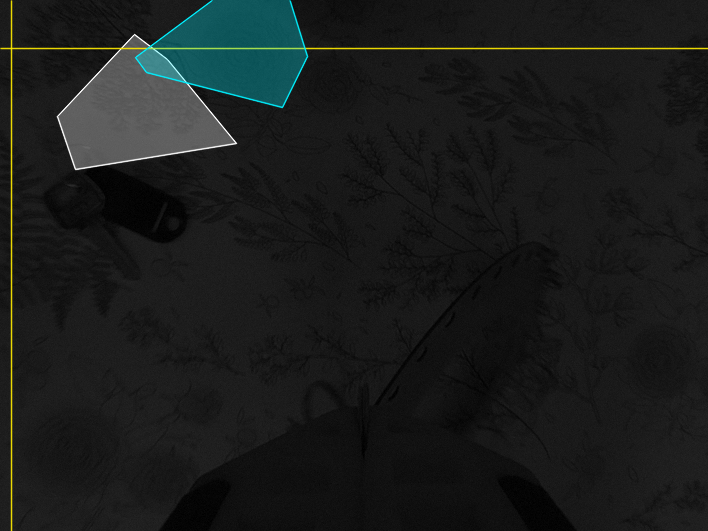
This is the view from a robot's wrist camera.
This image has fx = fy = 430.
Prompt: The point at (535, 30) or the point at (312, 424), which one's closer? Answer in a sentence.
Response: From the camera's viewpoint, the closer of the point at (312, 424) and the point at (535, 30) is the point at (312, 424).

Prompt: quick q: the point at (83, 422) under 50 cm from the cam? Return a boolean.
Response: True

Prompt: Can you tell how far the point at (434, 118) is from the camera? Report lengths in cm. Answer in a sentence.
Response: The point at (434, 118) has a depth from the camera of 20.9 cm.

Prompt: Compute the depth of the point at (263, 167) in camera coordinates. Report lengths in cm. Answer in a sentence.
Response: Looking through the camera, the point at (263, 167) is about 19.9 cm away.

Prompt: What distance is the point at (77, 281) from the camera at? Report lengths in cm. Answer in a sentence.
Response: In this image, the depth of the point at (77, 281) is roughly 19.0 cm.

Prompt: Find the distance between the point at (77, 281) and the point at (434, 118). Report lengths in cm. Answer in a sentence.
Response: The point at (77, 281) and the point at (434, 118) sit about 18.0 cm from each other.

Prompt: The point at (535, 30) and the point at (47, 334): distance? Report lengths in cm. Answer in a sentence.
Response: A string stretched from the point at (535, 30) to the point at (47, 334) would measure 27.2 cm.

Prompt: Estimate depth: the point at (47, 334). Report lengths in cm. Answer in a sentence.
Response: The point at (47, 334) lies at roughly 18.9 cm from the camera.

